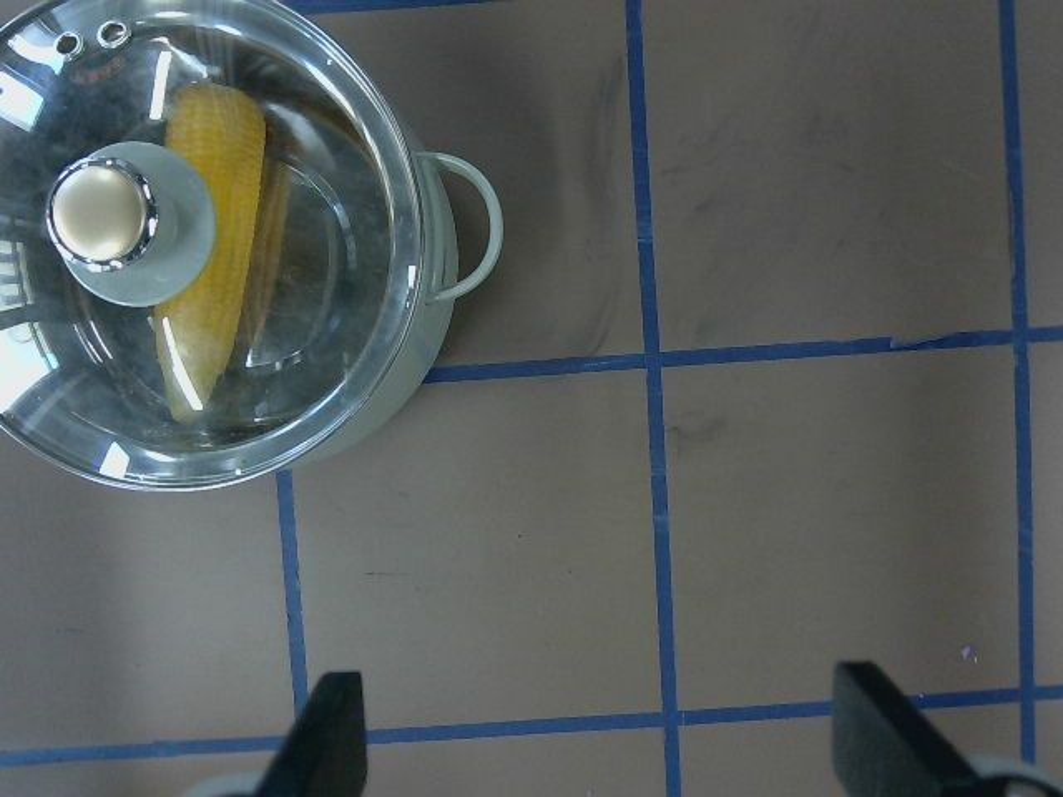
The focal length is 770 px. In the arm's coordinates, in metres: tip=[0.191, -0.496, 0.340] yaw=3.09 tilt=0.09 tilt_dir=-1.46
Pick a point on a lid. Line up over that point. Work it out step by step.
Lid: pixel (168, 361)
Going straight down, the gripper lands at: (564, 484)
Error right in the picture ≈ -0.214 m
Error up in the picture ≈ 0.081 m
Picture right, in the arm's axes = (cos(yaw), sin(yaw)) = (cos(3.09), sin(3.09)) = (-0.999, 0.052)
Picture up, in the arm's axes = (-sin(yaw), cos(yaw)) = (-0.052, -0.999)
Move = error right * picture right + error up * picture up = -0.214 * (-0.999, 0.052) + 0.081 * (-0.052, -0.999) = (0.210, -0.092) m
Goal = tip + move = (0.191, -0.496) + (0.210, -0.092) = (0.401, -0.588) m
Length of the move = sqrt(0.210^2 + (-0.092)^2) = 0.229 m
Lined up before moving (within 0.02 m)? 0.229 >= 0.02, so no
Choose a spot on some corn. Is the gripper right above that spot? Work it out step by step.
Corn: pixel (216, 128)
Going straight down, the gripper lands at: (564, 484)
Error right in the picture ≈ -0.178 m
Error up in the picture ≈ 0.199 m
Picture right, in the arm's axes = (cos(yaw), sin(yaw)) = (cos(3.09), sin(3.09)) = (-0.999, 0.052)
Picture up, in the arm's axes = (-sin(yaw), cos(yaw)) = (-0.052, -0.999)
Move = error right * picture right + error up * picture up = -0.178 * (-0.999, 0.052) + 0.199 * (-0.052, -0.999) = (0.167, -0.208) m
Goal = tip + move = (0.191, -0.496) + (0.167, -0.208) = (0.358, -0.704) m
Length of the move = sqrt(0.167^2 + (-0.208)^2) = 0.267 m
Lined up (within 0.02 m)? 0.267 >= 0.02, so no
